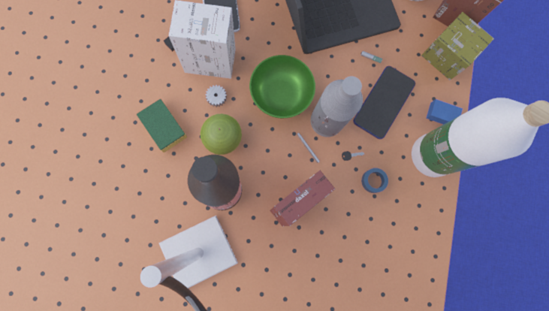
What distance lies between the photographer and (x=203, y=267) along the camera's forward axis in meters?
0.740

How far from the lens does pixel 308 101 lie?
0.792 metres

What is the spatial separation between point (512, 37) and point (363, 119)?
146.3cm

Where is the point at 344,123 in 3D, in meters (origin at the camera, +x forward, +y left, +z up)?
(0.711, -0.122, 0.056)

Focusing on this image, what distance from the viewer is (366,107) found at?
0.817 m

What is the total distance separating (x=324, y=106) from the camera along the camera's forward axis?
2.200 ft

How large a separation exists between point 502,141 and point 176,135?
1.755 feet

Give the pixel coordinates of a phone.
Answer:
(384, 102)

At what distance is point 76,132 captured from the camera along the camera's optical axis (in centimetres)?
78.5

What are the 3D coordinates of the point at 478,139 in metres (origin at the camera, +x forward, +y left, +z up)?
(0.583, -0.290, 0.023)

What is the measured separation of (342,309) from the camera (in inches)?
29.73

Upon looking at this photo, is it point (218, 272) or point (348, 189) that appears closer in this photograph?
point (218, 272)

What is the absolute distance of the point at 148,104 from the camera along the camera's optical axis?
802 millimetres

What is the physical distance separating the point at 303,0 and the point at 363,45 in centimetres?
15.7

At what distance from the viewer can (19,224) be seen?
29.51 inches

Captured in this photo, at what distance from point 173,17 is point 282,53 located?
0.252m

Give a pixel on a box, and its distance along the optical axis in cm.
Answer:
(302, 199), 62.2 cm
